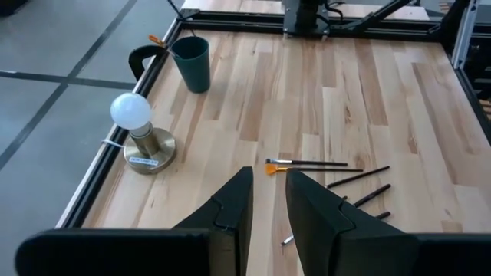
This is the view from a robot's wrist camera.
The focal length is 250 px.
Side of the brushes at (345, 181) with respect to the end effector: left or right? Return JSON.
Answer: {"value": "right"}
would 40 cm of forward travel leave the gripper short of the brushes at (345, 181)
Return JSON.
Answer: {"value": false}
